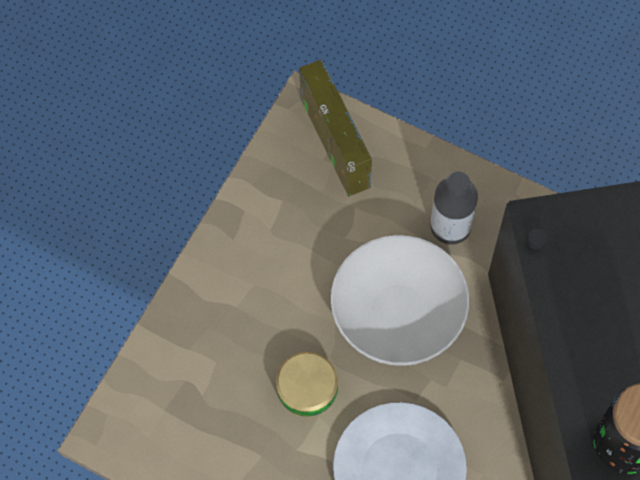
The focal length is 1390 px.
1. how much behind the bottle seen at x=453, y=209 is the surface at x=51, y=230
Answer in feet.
3.0 feet, approximately.
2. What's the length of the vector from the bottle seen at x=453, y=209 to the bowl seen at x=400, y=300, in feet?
About 0.5 feet, straight-line.
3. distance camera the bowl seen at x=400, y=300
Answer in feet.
Its depth is about 6.5 feet.
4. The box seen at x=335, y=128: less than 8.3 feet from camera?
yes
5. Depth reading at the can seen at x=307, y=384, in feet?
Approximately 6.2 feet.
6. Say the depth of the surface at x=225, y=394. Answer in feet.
Roughly 6.3 feet.
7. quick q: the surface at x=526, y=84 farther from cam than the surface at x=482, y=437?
yes
